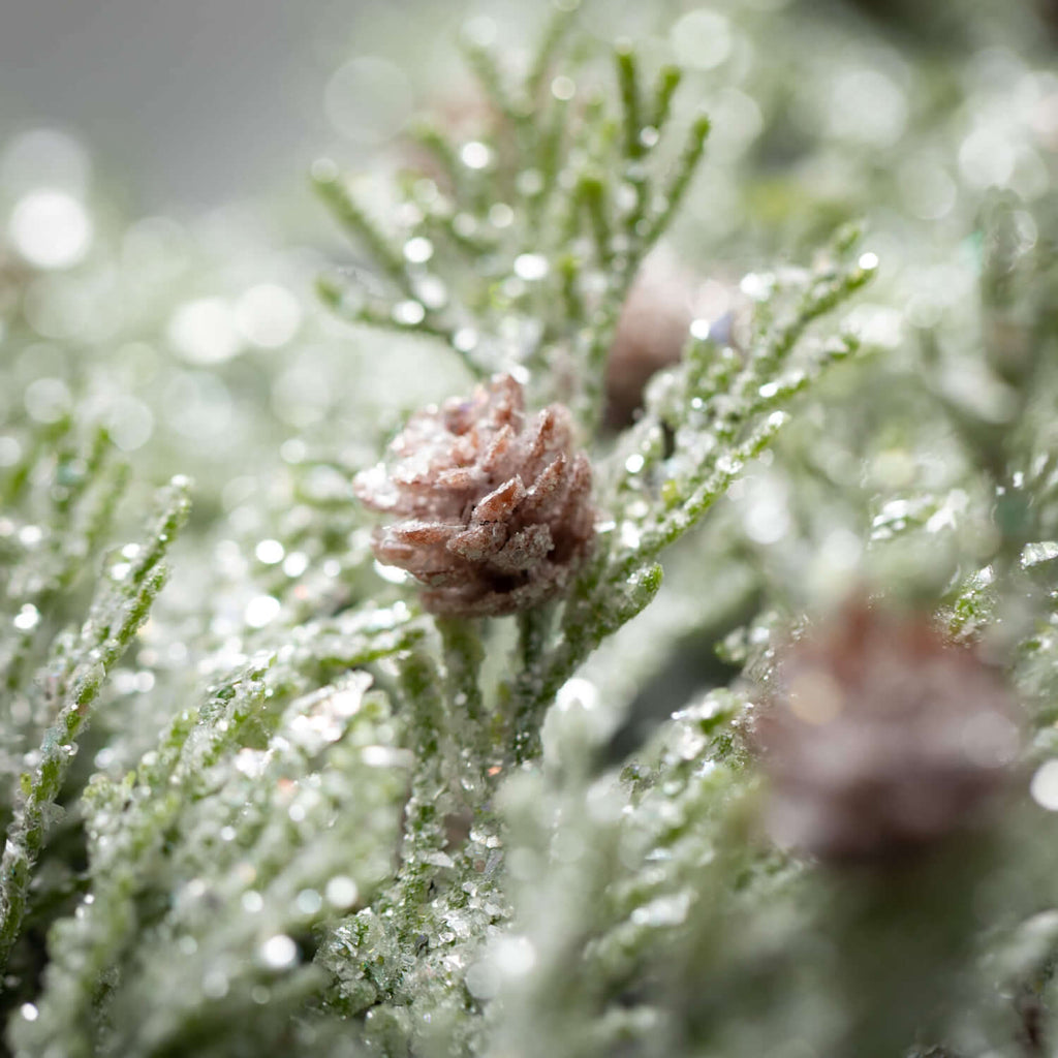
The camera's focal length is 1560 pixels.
Operator: please estimate depth for the small brown pine cone at pixel column 881, row 739
Robot: The camera is 9.5 cm from the small brown pine cone at pixel column 881, row 739.
Operator: i need the depth for point column 621, row 239
Robot: Depth: 14.1 cm.
Operator: Point column 65, row 487 to the small brown pine cone at pixel column 881, row 739, how far?
Robot: I get 7.9 cm.
Operator: How much depth separates point column 907, row 814 from point column 568, row 383?
Robot: About 4.3 cm further away.
Operator: Depth reading at point column 65, row 487?
Robot: The depth is 14.0 cm.
Operator: distance from point column 568, row 383 to point column 907, row 814?
Robot: Best guess: 5.6 cm.
